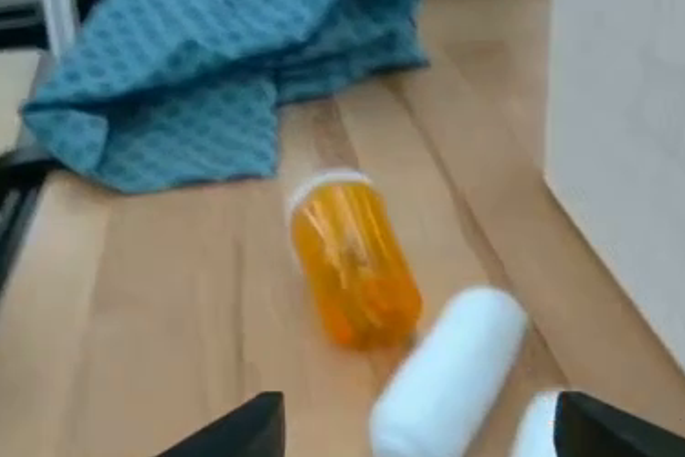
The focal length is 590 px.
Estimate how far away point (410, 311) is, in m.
0.224
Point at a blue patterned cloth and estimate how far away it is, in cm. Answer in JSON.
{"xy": [194, 53], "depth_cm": 35.6}
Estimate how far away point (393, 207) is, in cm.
30.7
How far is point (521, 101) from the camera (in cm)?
37.7
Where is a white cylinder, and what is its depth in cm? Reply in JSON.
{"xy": [433, 404], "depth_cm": 18.5}
